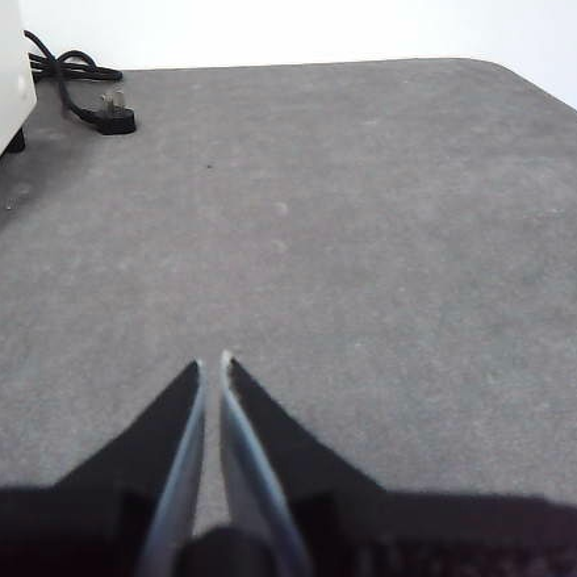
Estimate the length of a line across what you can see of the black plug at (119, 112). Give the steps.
Physical span: about 3.3 cm
Edge pixels: (97, 115), (132, 111)
Apparent span = sqrt((132 - 97)^2 + (115 - 111)^2) = 35 px
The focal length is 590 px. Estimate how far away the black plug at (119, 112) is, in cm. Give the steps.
Distance from the camera = focal length * physical span / apparent span = 590 * 3.3 / 35 = 55.6 cm
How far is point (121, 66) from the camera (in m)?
0.724
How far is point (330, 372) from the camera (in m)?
0.299
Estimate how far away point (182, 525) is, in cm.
9.7
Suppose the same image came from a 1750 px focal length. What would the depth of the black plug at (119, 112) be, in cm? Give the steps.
Distance from the camera = focal length * physical span / apparent span = 1750 * 3.3 / 35 = 165.0 cm
